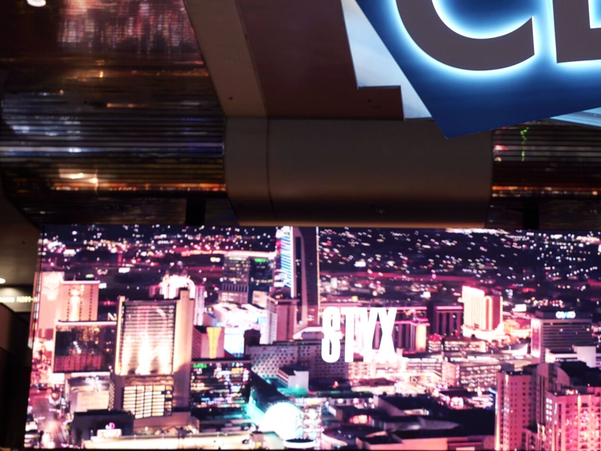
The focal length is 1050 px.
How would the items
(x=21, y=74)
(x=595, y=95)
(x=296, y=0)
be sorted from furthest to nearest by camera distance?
(x=21, y=74) > (x=296, y=0) > (x=595, y=95)

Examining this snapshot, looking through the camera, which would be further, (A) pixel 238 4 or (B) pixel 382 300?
(B) pixel 382 300

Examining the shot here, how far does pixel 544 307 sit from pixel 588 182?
1296 millimetres

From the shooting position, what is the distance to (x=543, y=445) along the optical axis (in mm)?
9776

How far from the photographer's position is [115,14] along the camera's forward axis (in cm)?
879

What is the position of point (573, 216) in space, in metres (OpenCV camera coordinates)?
(2.81, -0.09, 10.62)

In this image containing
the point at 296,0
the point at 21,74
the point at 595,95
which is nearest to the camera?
the point at 595,95

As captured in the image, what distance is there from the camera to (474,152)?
1005cm

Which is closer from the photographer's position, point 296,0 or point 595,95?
point 595,95

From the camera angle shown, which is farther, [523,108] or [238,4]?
[238,4]

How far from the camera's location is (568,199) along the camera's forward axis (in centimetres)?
1030

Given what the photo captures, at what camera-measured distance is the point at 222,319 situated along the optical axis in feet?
34.5

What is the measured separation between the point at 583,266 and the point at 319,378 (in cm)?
283

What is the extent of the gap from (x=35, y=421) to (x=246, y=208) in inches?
114

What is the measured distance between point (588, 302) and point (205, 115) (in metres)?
4.15

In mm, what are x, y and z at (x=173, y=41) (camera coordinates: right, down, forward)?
(-1065, -1555, 9116)

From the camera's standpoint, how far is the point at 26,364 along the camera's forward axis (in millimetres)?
12127

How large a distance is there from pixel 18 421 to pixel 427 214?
4.68 metres

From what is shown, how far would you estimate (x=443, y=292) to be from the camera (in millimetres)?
10346

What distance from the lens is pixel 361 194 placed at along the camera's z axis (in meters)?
10.4

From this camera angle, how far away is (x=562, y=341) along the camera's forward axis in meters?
10.0

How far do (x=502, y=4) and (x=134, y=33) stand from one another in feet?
20.7

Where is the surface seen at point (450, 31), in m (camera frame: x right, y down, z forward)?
(0.45, -0.58, 3.14)
